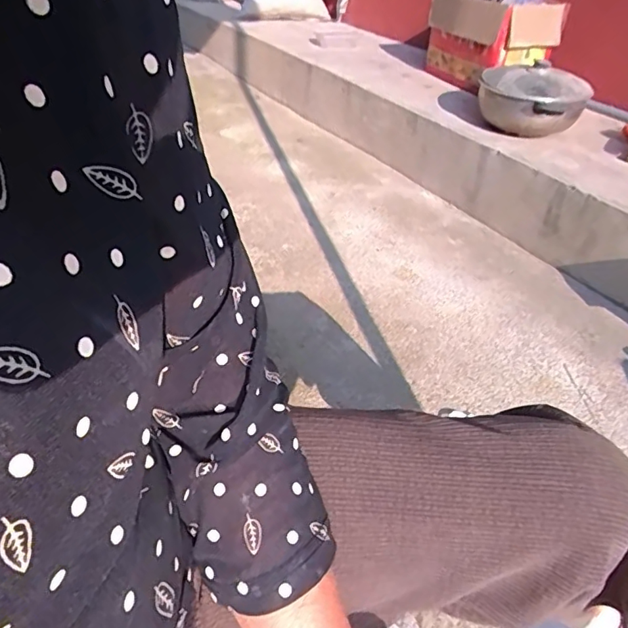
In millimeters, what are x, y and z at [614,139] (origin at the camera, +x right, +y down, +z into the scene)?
(918, -532, 1507)

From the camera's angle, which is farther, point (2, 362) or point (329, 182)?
point (329, 182)

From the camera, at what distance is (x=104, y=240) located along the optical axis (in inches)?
6.52

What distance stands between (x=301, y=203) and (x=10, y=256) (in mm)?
1402

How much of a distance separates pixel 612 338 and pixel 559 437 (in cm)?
96.1

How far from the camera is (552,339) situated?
1112 millimetres

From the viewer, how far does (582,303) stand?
1.246 meters

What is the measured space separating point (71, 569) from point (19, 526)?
3.8 centimetres

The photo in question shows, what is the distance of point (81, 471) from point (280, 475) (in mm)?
138

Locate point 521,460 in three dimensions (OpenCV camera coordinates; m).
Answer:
(0.134, 0.095, 0.320)

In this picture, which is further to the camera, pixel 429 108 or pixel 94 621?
pixel 429 108

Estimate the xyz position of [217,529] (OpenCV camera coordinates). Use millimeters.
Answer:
(-52, 116, 266)

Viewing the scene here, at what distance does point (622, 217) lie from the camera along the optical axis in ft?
3.802

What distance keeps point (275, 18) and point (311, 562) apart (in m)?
2.619

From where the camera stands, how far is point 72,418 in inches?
5.94

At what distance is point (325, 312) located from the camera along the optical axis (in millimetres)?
1117

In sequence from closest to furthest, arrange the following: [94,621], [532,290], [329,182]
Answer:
1. [94,621]
2. [532,290]
3. [329,182]

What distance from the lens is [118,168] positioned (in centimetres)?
16.5

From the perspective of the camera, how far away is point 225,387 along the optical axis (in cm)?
27.5

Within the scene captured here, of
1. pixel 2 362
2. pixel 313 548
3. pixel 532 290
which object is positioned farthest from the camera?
pixel 532 290

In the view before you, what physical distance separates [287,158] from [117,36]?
160.8 cm

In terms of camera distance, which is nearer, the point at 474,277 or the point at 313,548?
the point at 313,548

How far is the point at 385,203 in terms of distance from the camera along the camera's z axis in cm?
151.3
